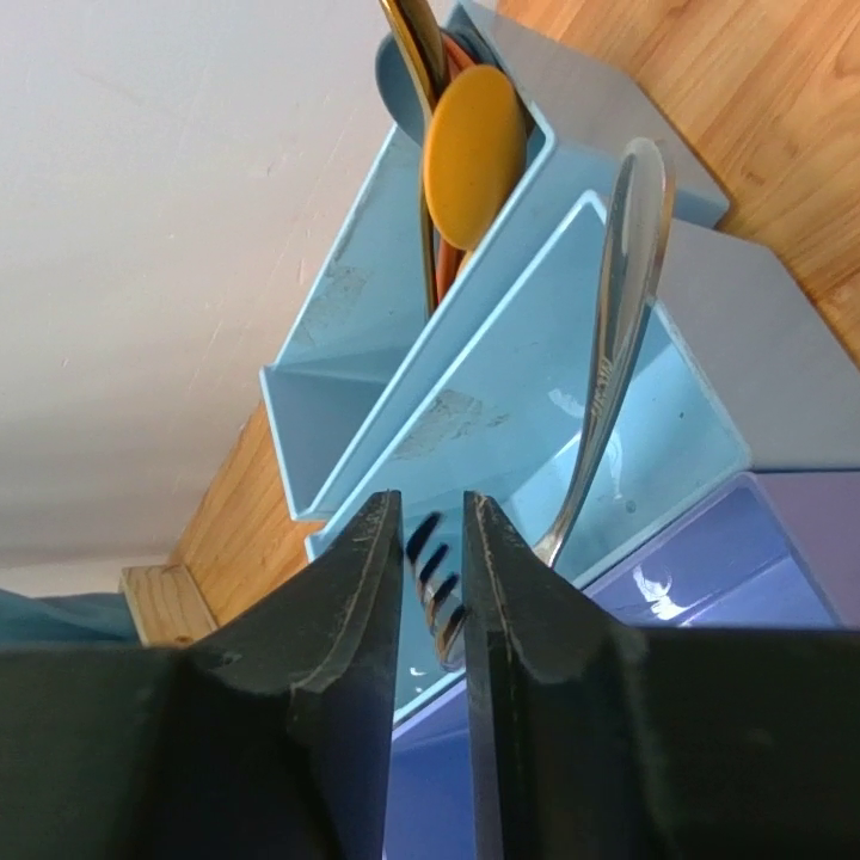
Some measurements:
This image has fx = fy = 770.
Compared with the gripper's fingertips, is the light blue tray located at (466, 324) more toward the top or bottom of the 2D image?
Top
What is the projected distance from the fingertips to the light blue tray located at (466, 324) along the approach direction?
Approximately 0.083 m
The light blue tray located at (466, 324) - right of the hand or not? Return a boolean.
True
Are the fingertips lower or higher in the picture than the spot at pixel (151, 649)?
Higher
